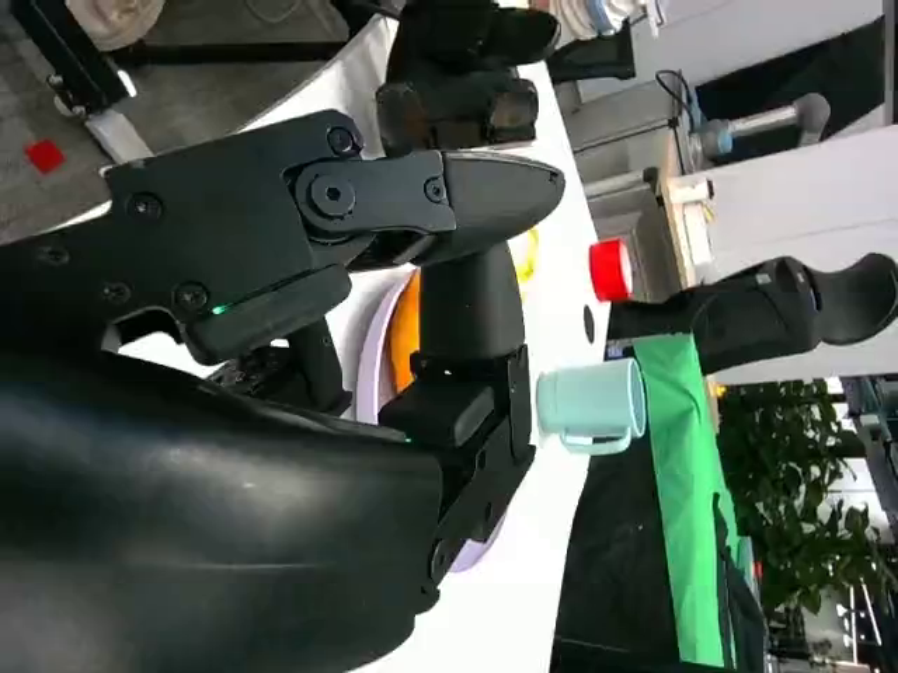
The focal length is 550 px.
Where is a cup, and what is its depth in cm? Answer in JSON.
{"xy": [594, 405], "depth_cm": 53.9}
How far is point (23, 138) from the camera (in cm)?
76.8
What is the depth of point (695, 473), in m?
0.982
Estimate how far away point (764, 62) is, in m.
2.239
